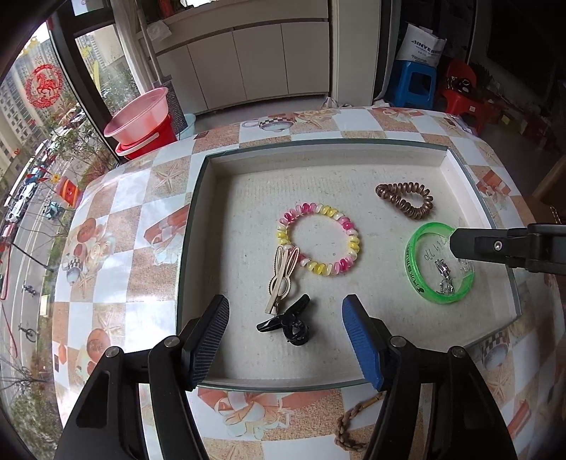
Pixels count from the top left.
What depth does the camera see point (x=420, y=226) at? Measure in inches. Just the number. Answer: 7.2
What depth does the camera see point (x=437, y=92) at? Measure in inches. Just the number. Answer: 42.6
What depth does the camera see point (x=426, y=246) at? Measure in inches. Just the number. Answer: 6.8
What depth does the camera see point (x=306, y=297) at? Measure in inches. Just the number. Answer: 6.0
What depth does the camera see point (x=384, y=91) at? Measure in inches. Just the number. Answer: 44.0
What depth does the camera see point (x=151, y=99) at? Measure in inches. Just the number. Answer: 32.3
